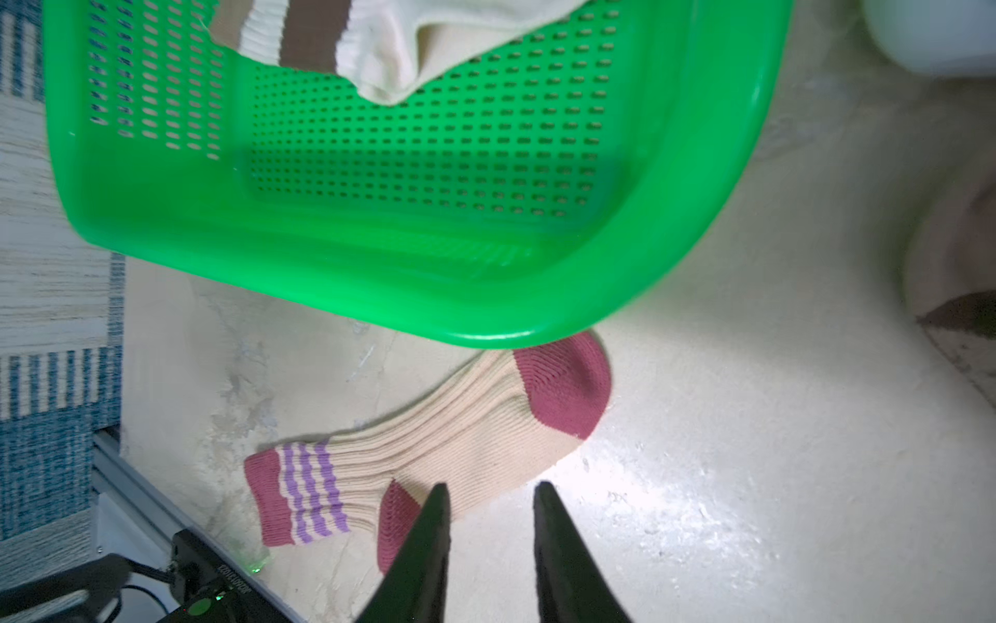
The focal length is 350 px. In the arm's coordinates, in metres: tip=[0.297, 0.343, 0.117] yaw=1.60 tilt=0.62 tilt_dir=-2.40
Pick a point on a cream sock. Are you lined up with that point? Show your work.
Cream sock: at (516, 409)
Where the gripper would land if lowered vertically: (570, 414)
Gap right in the image ≈ -0.033 m
Gap up in the image ≈ -0.005 m
Image right, in the arm's axes = (cos(yaw), sin(yaw)) = (cos(1.60), sin(1.60)) = (-0.029, 1.000)
Image up, in the arm's axes = (-sin(yaw), cos(yaw)) = (-1.000, -0.029)
Move = gap right * image right + gap up * image up = -0.033 * (-0.029, 1.000) + (-0.005) * (-1.000, -0.029) = (0.006, -0.033) m
New position = tip + move = (0.297, 0.343) + (0.006, -0.033) = (0.303, 0.310) m
Distance to move = sqrt(0.006^2 + (-0.033)^2) = 0.034 m
Lined up (within 0.02 m)? 0.034 >= 0.02, so no
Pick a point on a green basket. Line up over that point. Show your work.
Green basket: at (475, 215)
Where the gripper would land if lowered vertically: (570, 414)
Gap right in the image ≈ -0.055 m
Gap up in the image ≈ 0.100 m
Image right, in the arm's axes = (cos(yaw), sin(yaw)) = (cos(1.60), sin(1.60)) = (-0.029, 1.000)
Image up, in the arm's axes = (-sin(yaw), cos(yaw)) = (-1.000, -0.029)
Move = gap right * image right + gap up * image up = -0.055 * (-0.029, 1.000) + 0.100 * (-1.000, -0.029) = (-0.098, -0.058) m
New position = tip + move = (0.297, 0.343) + (-0.098, -0.058) = (0.199, 0.285) m
Distance to move = sqrt((-0.098)^2 + (-0.058)^2) = 0.114 m
Lined up already (within 0.02 m)? 0.114 >= 0.02, so no
